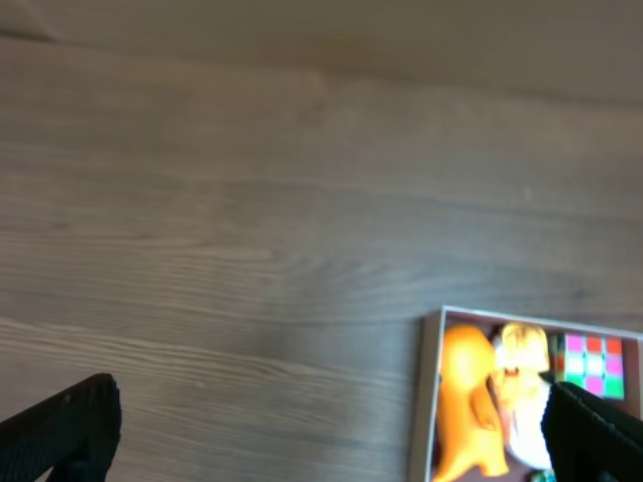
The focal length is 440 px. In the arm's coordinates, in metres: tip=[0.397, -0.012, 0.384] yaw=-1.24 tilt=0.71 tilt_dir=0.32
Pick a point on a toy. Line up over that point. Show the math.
Toy: at (584, 355)
Going straight down, the gripper lands at: (329, 363)
Error right in the picture ≈ 0.251 m
Error up in the picture ≈ 0.009 m
Picture right, in the arm's axes = (cos(yaw), sin(yaw)) = (cos(-1.24), sin(-1.24)) = (0.325, -0.946)
Picture up, in the arm's axes = (-sin(yaw), cos(yaw)) = (0.946, 0.325)
Move = error right · picture right + error up · picture up = 0.251 · (0.325, -0.946) + 0.009 · (0.946, 0.325) = (0.090, -0.235) m
New position = tip + move = (0.397, -0.012) + (0.090, -0.235) = (0.487, -0.247) m
Distance to move = √(0.090² + (-0.235)²) = 0.252 m
Lined up before the move (within 0.02 m)? 0.252 ≥ 0.02, so no
